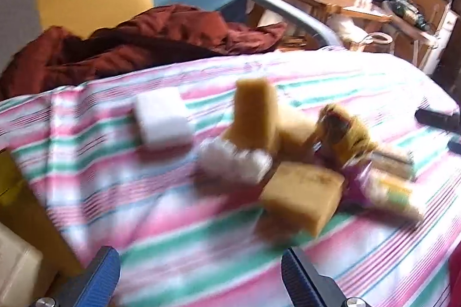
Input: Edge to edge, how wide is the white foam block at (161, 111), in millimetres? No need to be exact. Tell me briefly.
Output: Close to 62 mm.
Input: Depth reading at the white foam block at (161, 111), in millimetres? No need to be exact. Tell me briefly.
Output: About 321 mm from the camera.
